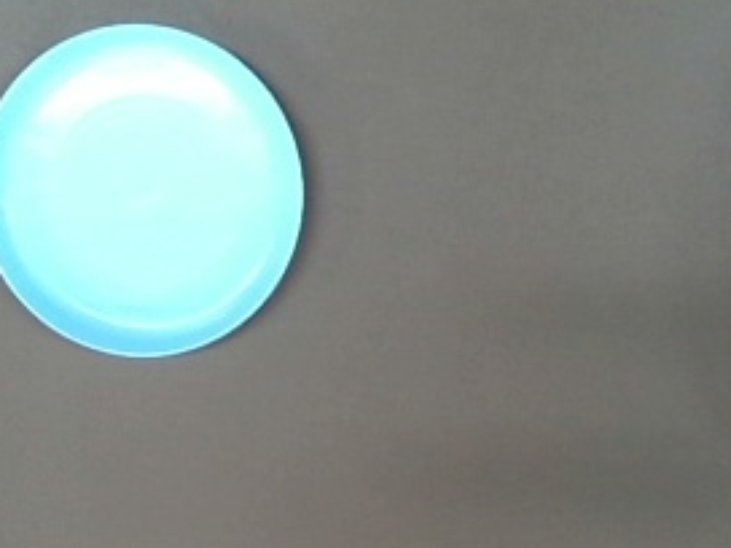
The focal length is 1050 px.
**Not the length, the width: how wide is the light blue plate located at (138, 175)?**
~18.4 cm

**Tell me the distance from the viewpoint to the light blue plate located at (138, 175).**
~59.5 cm

